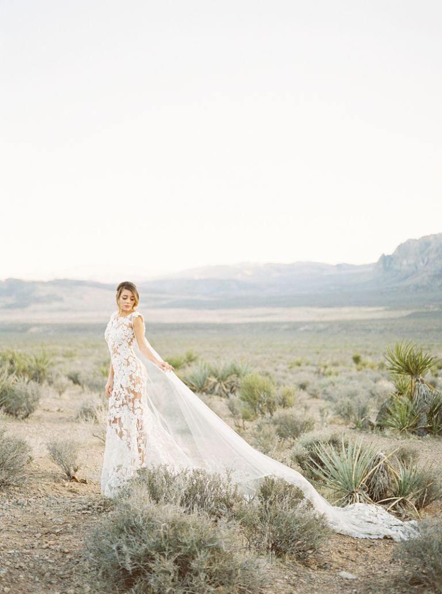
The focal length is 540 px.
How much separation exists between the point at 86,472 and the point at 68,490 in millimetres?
761

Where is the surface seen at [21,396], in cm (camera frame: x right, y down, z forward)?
(-376, 187, 1012)

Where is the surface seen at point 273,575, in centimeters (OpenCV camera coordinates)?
(36, 189, 364)

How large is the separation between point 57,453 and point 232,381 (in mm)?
7943

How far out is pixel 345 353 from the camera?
1334 inches

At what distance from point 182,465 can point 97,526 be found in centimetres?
101

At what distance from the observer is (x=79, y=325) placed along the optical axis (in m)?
79.2

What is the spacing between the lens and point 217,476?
14.7 feet

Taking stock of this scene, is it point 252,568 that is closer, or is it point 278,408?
point 252,568

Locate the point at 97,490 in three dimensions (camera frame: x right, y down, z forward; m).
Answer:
(-1.32, 2.07, 5.74)

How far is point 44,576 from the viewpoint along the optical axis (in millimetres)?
3549

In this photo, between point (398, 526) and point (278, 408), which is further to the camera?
point (278, 408)

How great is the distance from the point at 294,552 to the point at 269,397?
698 centimetres

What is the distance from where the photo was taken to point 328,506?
15.6 feet

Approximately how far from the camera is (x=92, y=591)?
3346 millimetres

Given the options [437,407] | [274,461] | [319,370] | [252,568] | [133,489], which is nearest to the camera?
[252,568]

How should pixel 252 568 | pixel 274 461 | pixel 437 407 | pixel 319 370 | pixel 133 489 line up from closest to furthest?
pixel 252 568 < pixel 133 489 < pixel 274 461 < pixel 437 407 < pixel 319 370

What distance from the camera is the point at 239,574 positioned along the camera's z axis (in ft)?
10.8

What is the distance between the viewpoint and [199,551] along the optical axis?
10.8 ft

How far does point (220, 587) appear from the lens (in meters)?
3.22

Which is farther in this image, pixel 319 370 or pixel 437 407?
pixel 319 370

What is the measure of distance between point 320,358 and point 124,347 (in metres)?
25.3

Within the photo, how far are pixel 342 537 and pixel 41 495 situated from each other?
9.62 feet
